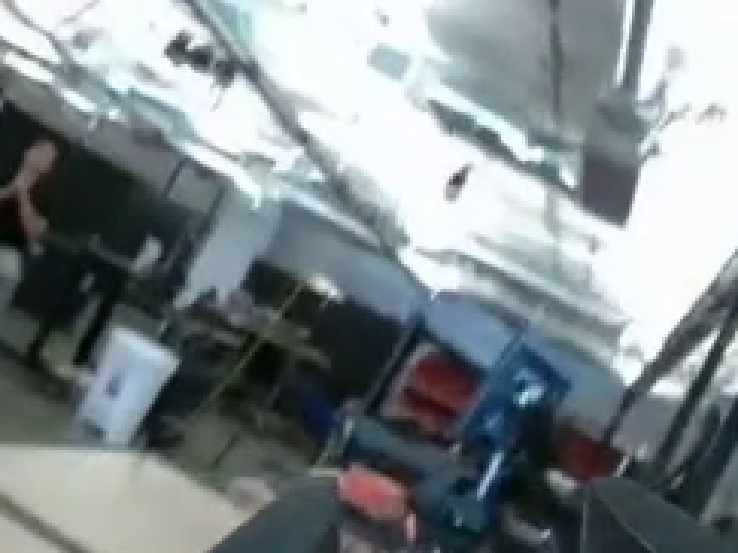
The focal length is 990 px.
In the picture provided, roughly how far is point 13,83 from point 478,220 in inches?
104.02

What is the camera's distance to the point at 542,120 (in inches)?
199.98

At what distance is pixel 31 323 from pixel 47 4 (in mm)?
1702

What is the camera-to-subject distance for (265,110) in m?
5.641

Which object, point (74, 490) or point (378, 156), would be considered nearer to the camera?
point (74, 490)

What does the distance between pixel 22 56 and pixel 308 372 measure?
2292 mm

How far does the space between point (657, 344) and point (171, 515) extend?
5160mm

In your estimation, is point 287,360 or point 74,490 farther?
point 287,360

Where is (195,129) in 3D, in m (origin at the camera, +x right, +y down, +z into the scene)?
(-0.967, -0.815, 5.601)

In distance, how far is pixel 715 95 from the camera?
4065mm

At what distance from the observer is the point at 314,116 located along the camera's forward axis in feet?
18.602

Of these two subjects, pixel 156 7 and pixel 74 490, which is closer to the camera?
pixel 74 490

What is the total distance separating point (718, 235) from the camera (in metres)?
5.032

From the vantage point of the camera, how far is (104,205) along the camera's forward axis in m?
5.523

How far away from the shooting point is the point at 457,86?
5.200 metres

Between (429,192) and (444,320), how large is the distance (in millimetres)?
730

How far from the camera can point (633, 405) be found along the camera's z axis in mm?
5374

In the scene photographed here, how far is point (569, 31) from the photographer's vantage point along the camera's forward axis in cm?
419.9

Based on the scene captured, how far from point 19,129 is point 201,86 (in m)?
1.002

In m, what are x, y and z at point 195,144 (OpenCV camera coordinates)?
(-0.969, -0.732, 5.612)

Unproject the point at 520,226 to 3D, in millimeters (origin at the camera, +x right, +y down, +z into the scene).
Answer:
(870, -279, 5665)
